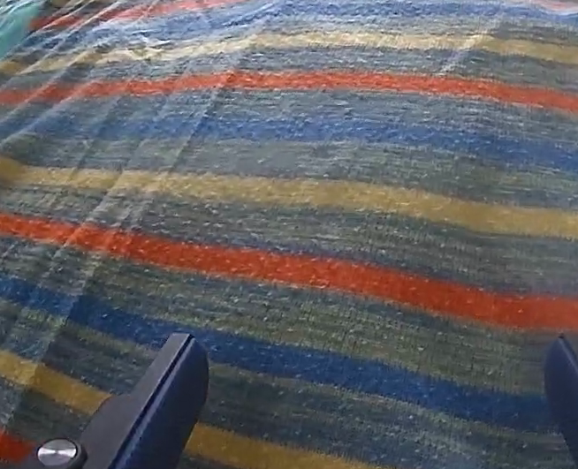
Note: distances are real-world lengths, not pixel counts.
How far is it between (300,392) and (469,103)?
0.108m

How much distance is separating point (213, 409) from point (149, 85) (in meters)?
0.152

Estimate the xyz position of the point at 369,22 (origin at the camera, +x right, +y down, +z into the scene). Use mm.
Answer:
(32, -89, 214)

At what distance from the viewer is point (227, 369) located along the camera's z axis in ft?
0.450

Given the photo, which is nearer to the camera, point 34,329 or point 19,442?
point 19,442

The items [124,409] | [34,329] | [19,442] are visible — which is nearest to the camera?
[124,409]

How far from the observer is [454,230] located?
142mm

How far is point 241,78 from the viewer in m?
0.209

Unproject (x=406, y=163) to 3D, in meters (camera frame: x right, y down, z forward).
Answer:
(0.035, -0.021, 0.160)

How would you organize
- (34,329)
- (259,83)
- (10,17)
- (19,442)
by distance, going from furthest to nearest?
1. (10,17)
2. (259,83)
3. (34,329)
4. (19,442)

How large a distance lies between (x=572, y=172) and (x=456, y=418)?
0.263ft

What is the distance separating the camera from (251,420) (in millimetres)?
128

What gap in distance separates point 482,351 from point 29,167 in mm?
191

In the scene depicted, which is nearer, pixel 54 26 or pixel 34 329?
pixel 34 329

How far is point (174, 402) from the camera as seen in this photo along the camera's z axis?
0.326 feet

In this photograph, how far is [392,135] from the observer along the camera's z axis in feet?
0.554

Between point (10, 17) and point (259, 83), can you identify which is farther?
point (10, 17)

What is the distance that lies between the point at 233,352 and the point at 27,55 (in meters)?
0.247

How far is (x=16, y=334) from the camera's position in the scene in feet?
0.529

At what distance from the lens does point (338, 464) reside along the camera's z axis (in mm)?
117

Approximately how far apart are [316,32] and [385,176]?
0.301ft

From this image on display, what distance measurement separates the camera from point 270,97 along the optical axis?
0.197 m

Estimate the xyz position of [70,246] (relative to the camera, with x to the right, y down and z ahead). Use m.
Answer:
(-0.075, 0.005, 0.176)
